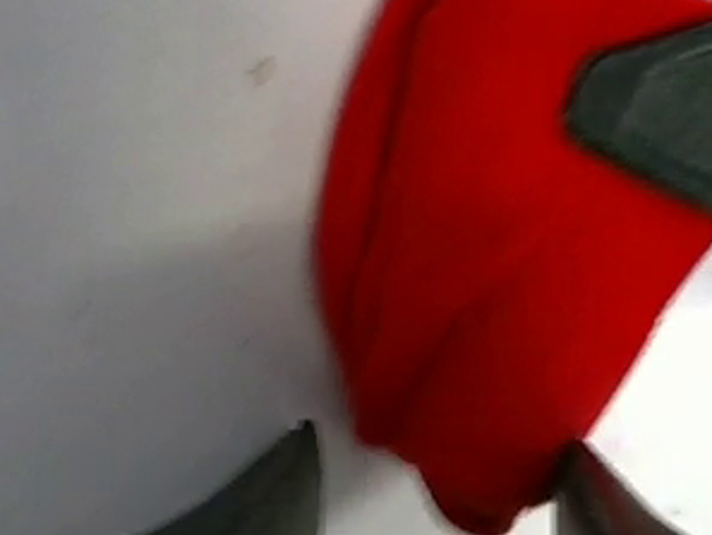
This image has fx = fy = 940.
pixel (281,284) vs pixel (710,296) nearer ... pixel (281,284)
pixel (166,219) vs pixel (322,452) nearer ... pixel (166,219)
lens-to-pixel (406,106) distance ... 141 mm
pixel (322,452) distance from pixel (166,219) ... 49 mm
pixel (152,368) camera distance ... 137 mm
pixel (588,339) distance from viewpoint ... 133 mm
